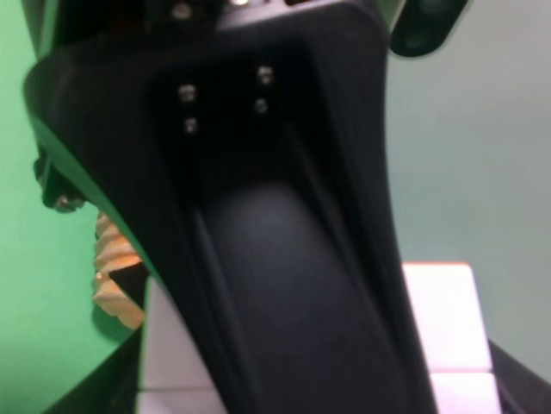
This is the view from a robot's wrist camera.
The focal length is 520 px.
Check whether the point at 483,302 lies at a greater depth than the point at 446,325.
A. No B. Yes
B. Yes
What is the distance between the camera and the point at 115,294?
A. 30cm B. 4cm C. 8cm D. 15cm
A. 30cm
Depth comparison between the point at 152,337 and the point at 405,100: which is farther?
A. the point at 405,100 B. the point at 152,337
A. the point at 405,100
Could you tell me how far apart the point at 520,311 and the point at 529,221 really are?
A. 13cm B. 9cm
B. 9cm
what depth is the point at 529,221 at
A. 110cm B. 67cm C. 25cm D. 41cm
D. 41cm
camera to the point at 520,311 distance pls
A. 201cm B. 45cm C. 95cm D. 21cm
B. 45cm
